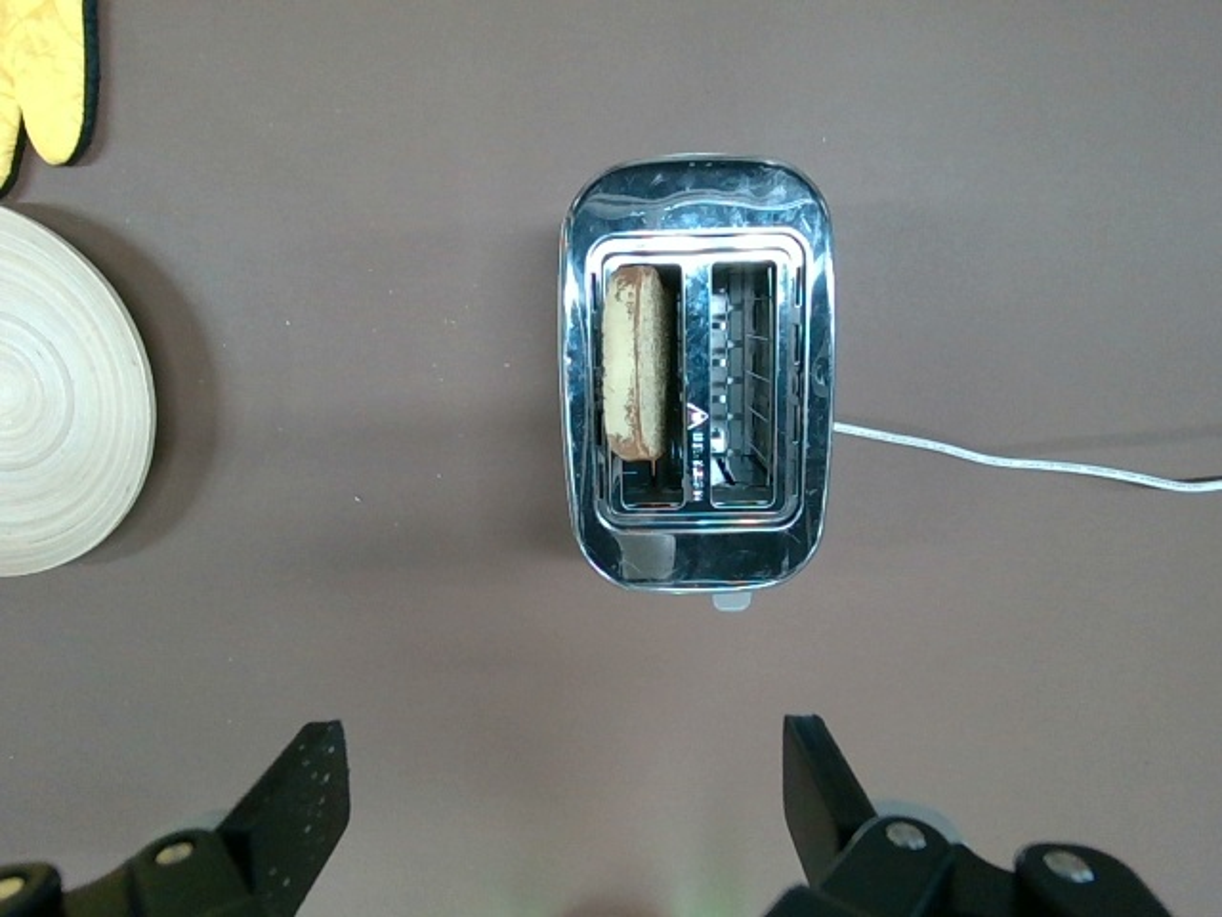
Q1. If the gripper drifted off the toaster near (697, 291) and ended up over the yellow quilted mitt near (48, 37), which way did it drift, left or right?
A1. left

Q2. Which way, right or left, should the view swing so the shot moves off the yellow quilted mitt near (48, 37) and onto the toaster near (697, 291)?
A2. right

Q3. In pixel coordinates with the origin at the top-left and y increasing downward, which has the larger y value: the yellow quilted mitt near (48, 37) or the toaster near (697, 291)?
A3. the toaster

